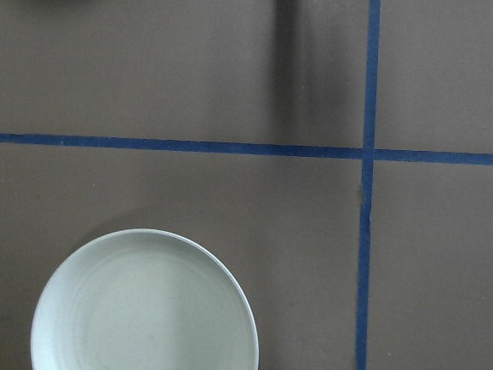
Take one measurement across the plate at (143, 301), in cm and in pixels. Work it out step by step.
True size ≈ 18.5 cm
Edge pixels: (39, 299), (246, 299)
Apparent size = 246 − 39 = 207 px
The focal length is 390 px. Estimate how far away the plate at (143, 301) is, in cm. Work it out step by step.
Distance from the camera = focal length × true size ÷ apparent size = 390 × 18.5 ÷ 207 = 34.9 cm
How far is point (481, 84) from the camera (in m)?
0.352
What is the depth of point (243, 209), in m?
0.365
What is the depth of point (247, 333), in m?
0.348
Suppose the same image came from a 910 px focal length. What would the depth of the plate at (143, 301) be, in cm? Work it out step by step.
Distance from the camera = focal length × true size ÷ apparent size = 910 × 18.5 ÷ 207 = 81.3 cm
